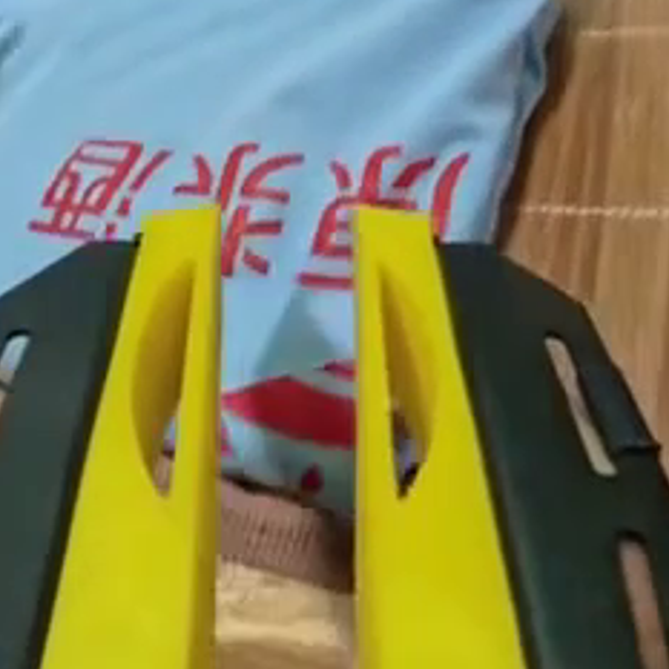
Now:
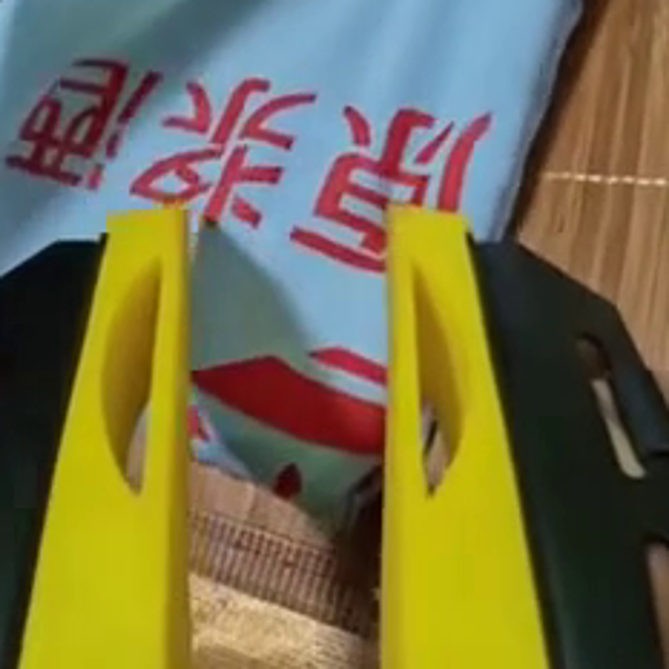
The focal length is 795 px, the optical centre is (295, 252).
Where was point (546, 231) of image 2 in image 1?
[529, 256]
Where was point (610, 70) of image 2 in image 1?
[579, 127]
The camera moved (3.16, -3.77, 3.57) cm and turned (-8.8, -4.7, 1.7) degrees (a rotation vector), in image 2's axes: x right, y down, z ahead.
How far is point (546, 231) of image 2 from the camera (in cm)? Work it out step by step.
Match in image 1: (529, 256)
Lens distortion: too large to triangulate
Depth by eye ≈ 23.3 cm
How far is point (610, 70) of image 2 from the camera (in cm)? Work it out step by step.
Match in image 1: (579, 127)
Lens distortion: too large to triangulate
Depth by eye ≈ 24.1 cm
